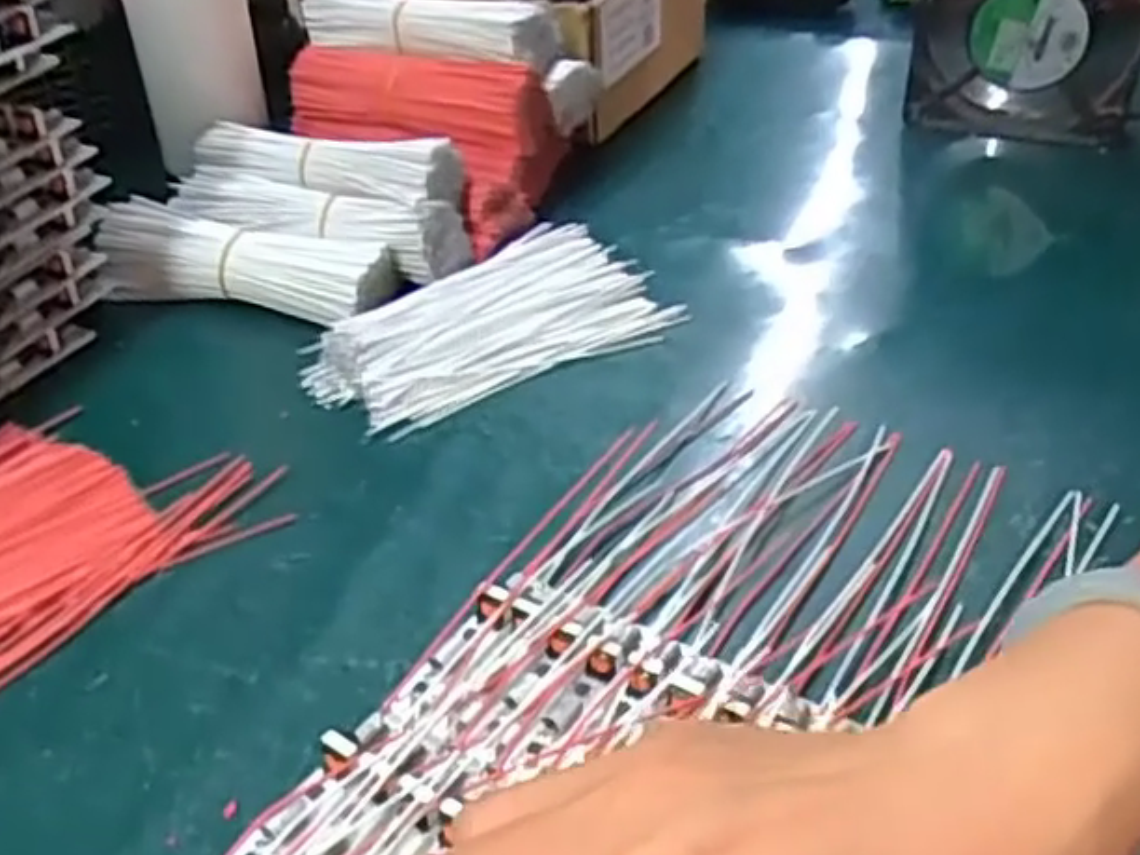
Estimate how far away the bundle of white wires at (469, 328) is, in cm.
53.1
